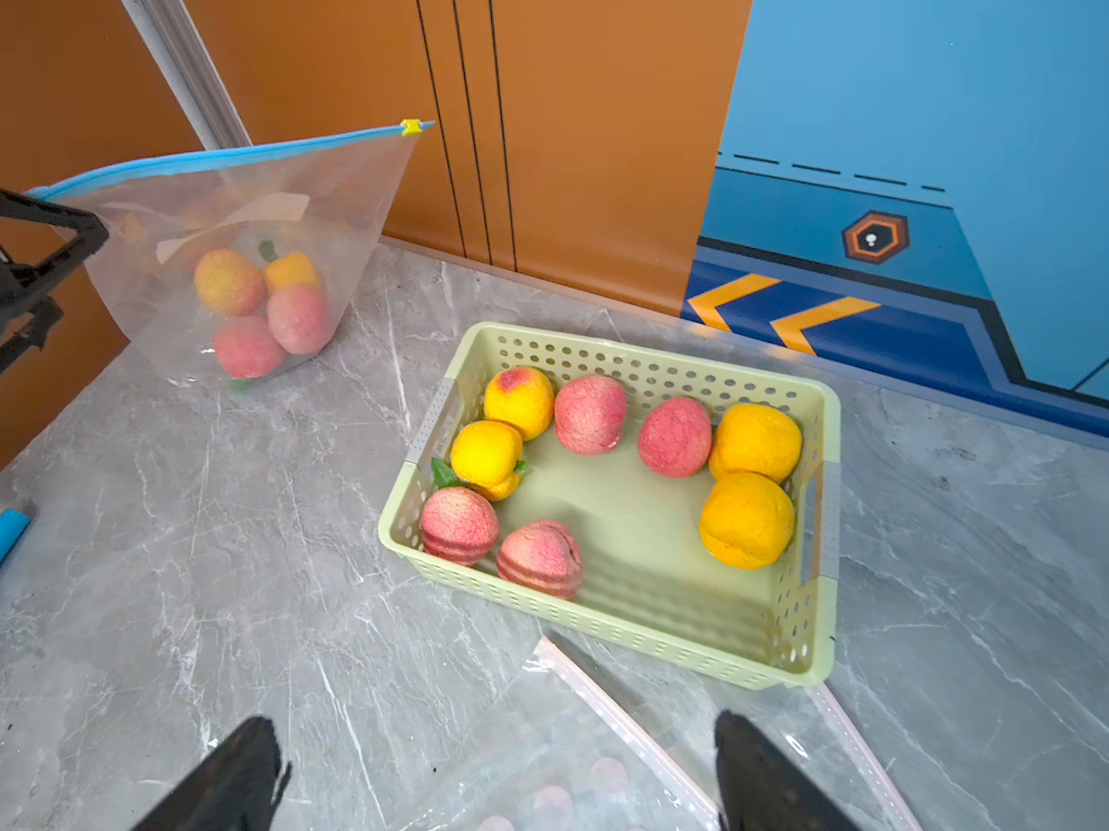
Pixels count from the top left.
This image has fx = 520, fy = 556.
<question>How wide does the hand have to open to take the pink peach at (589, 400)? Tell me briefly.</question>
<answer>Looks like 5.6 cm.</answer>
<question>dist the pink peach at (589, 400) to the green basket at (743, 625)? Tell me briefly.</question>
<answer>I'd say 19.6 cm.</answer>
